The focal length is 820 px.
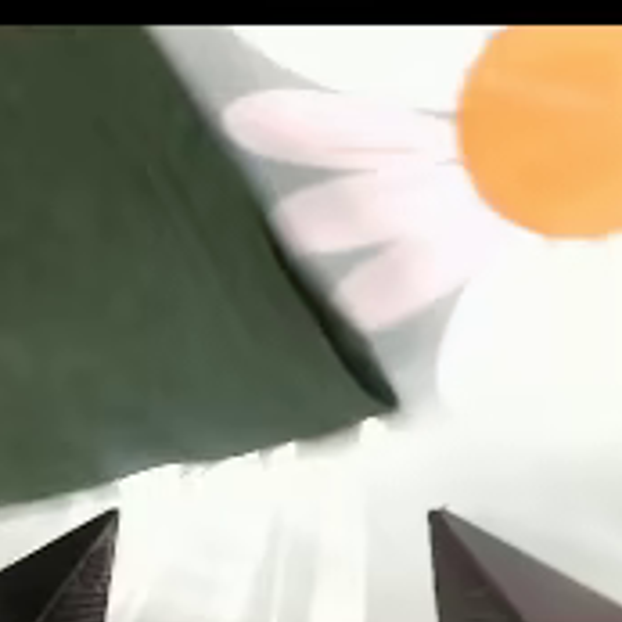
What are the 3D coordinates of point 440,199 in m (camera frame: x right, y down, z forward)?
(0.026, -0.022, 0.171)

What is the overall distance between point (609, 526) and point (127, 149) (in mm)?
149

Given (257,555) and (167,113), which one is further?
(257,555)

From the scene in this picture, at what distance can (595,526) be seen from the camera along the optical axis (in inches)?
8.27

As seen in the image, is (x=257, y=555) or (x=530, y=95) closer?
(x=530, y=95)

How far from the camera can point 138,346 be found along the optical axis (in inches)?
8.78

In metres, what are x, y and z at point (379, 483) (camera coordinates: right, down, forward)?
(0.019, 0.047, 0.225)

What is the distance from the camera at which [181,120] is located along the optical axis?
0.587 feet

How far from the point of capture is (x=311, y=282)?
0.633 ft

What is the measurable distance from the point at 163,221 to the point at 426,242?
6.3 cm

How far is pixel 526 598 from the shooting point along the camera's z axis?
0.143 meters

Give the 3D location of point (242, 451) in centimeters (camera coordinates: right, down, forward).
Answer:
(-2.0, 4.0, 23.3)

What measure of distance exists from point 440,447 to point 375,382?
0.081 ft

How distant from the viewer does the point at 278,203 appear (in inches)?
7.22

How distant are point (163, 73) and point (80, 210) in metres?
0.045

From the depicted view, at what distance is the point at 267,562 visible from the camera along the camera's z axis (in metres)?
0.261

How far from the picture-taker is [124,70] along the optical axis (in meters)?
0.177

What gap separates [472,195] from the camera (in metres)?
0.168

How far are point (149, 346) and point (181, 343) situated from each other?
0.011 m

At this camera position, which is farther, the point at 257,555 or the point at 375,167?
the point at 257,555

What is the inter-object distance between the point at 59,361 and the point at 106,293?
0.034 m
